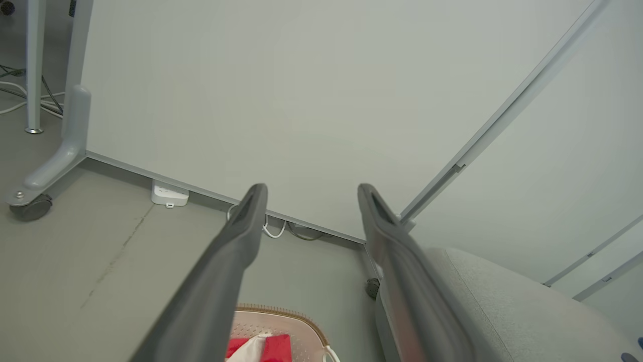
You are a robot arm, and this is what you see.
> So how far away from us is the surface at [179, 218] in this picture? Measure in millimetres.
The depth is 687 mm.
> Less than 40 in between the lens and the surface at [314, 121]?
Yes.
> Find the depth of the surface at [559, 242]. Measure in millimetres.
It's about 1099 mm away.
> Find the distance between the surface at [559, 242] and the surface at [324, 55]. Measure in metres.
1.371 m
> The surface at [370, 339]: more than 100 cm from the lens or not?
No.
